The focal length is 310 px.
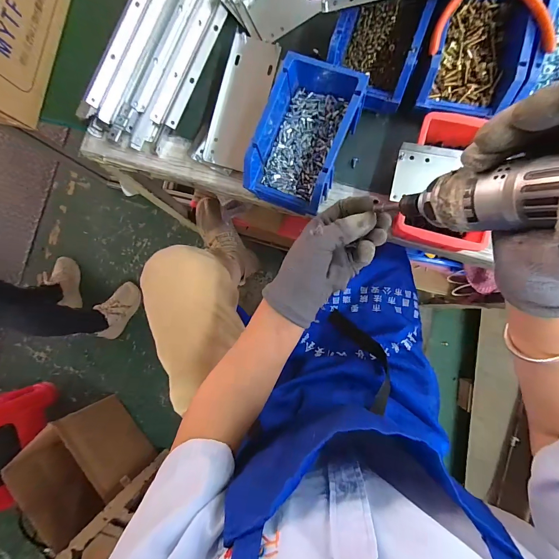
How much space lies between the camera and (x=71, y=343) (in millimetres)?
1252

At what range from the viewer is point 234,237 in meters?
0.788

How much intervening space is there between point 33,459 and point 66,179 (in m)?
1.055

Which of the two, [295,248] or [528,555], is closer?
[528,555]

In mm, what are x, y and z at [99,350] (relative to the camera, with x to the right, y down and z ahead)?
(-731, 290, 1264)

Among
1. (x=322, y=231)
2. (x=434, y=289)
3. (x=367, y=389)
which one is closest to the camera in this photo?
(x=322, y=231)

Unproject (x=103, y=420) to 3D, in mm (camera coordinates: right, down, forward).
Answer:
(-609, 488, 1073)

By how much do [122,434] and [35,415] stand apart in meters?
0.320

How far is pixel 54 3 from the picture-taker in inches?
21.06

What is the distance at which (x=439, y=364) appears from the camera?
1066 mm

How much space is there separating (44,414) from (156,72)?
126.0 cm

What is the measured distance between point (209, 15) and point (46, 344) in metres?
1.306

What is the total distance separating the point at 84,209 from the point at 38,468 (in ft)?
3.129

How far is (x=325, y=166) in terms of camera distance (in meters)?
0.346

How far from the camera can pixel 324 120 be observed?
15.81 inches

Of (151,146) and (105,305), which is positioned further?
(105,305)

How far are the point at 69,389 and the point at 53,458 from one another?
27.4cm

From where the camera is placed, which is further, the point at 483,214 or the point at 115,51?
the point at 115,51

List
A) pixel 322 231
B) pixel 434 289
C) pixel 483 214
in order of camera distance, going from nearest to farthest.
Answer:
pixel 483 214
pixel 322 231
pixel 434 289

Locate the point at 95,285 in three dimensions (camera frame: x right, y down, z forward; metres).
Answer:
(-0.745, 0.026, 1.258)

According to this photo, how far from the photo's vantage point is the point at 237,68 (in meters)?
0.426

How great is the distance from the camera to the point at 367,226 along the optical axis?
0.301m

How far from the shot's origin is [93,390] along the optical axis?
4.107 ft
